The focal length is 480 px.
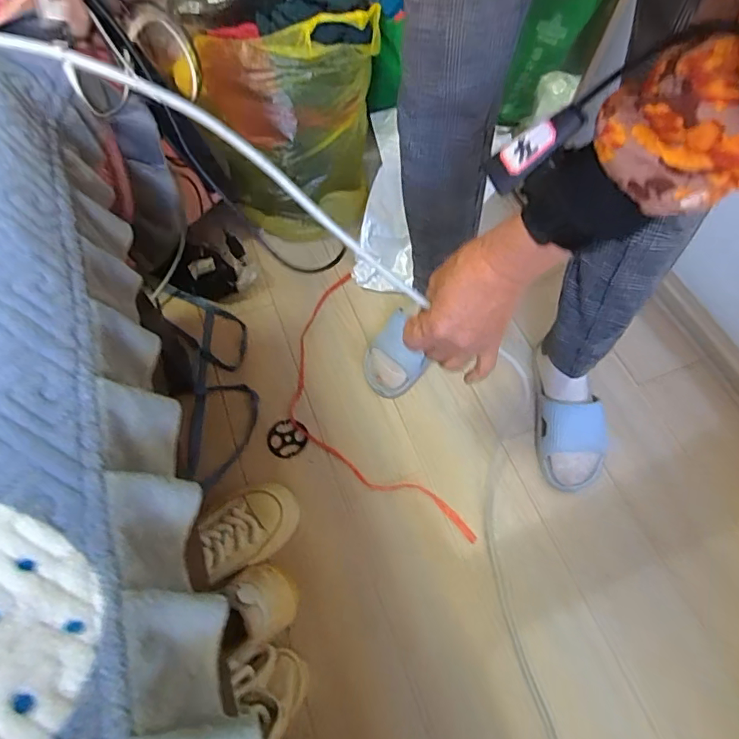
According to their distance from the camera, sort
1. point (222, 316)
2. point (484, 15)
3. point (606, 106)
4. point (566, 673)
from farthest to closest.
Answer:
1. point (222, 316)
2. point (566, 673)
3. point (484, 15)
4. point (606, 106)

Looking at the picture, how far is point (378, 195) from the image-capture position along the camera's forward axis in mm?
833

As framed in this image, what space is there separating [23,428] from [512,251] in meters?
0.312

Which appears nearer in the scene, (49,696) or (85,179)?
(49,696)

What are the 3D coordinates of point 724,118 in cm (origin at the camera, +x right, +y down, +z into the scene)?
(16.8, -11.8, 22.5)

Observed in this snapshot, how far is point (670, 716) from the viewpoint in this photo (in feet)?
2.003

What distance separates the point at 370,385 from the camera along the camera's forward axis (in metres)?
0.789

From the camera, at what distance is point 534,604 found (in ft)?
2.148

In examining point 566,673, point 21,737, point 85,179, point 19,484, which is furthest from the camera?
point 566,673

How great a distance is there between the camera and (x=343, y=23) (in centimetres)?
73.1

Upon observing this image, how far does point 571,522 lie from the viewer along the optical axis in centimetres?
70.4

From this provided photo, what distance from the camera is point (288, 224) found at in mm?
894

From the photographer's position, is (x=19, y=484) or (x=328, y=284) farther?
(x=328, y=284)

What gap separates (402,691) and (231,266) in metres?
0.709

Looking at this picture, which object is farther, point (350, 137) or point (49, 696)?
point (350, 137)

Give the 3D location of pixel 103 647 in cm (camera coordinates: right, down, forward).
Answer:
(-10.4, 10.9, 18.7)

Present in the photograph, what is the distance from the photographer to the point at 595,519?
708 millimetres

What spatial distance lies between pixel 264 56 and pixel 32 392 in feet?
2.310

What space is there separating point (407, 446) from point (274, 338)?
0.298m

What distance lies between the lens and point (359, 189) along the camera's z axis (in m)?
0.934

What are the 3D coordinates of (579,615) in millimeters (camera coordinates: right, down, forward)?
(286, 336, 651)

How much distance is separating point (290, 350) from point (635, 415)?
0.588 meters

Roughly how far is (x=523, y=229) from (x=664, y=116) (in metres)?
0.107
